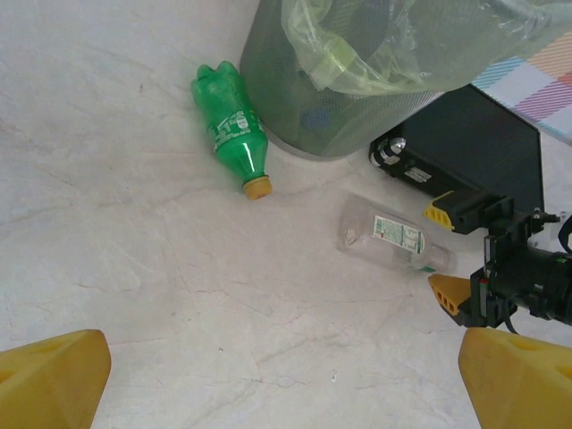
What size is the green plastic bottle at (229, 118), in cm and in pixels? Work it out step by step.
Actual size ~ 15.9 cm
Endpoints: (208, 66), (262, 196)
Size in pixels = sqrt((262 - 208)**2 + (196 - 66)**2) = 141 px
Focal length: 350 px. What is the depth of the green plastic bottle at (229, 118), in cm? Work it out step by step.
Distance = focal length * actual size / size in pixels = 350 * 15.9 / 141 = 39.5 cm
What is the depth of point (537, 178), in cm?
57.1
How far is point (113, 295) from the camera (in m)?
0.336
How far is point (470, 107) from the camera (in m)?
0.554
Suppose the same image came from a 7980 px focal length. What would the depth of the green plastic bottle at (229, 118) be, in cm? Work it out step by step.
Distance = focal length * actual size / size in pixels = 7980 * 15.9 / 141 = 899.9 cm
